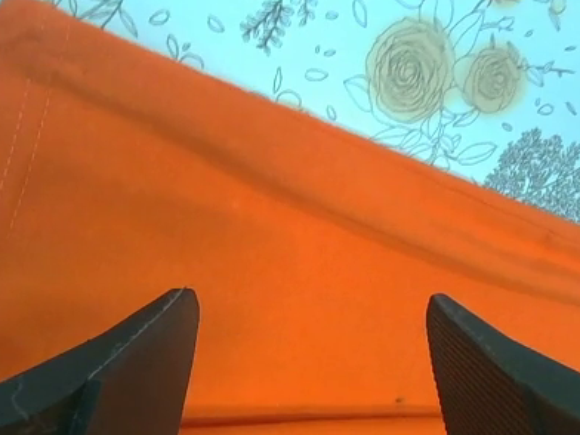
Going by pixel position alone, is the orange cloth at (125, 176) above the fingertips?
yes
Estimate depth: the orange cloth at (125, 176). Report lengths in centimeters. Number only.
19.1
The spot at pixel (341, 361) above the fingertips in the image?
no
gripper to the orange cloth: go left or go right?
left
